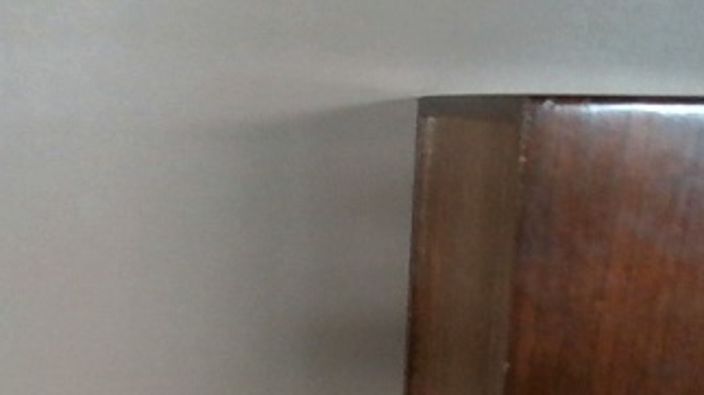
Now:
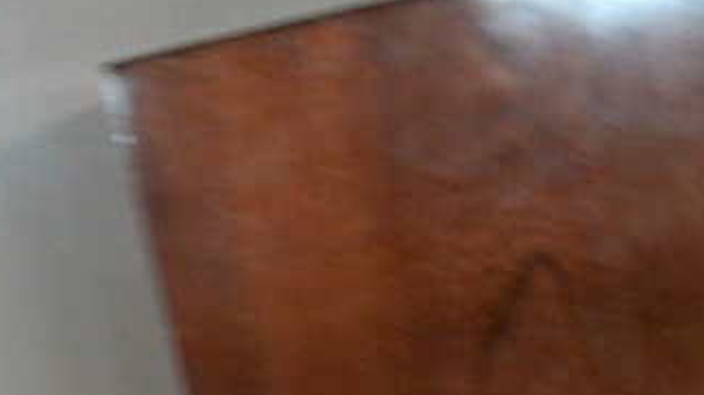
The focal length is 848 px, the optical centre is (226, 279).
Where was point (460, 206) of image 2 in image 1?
out of view
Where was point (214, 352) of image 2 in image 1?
[540, 394]
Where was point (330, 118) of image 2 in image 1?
out of view
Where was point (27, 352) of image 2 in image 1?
[219, 327]
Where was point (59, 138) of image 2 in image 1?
[312, 127]
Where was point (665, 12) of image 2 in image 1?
out of view
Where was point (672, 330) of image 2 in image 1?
out of view
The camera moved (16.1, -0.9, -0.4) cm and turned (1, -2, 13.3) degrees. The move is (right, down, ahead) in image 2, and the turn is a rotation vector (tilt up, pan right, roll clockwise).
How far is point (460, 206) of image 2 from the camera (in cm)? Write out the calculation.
Same point in image 1: out of view, so can't triangulate
Depth by eye ≈ 34.6 cm
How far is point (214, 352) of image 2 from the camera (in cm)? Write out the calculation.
Same point in image 1: (540, 394)
Lens distortion: small
With the camera's turn undone = (540, 394) rotated by (-1, 2, -13.3) degrees = (595, 331)
Shift in x = 595 − 214 = 381 px
Pixels from centre = 595 − 226 = 369 px
Depth = (focal length × move right − pixels from centre × move ahead) ÷ shift = (848 × 16.1 − 369 × (-0.4)) ÷ 381 = (13652.8 − (-147.6)) ÷ 381 = 13800.4 ÷ 381 = 36.2 cm
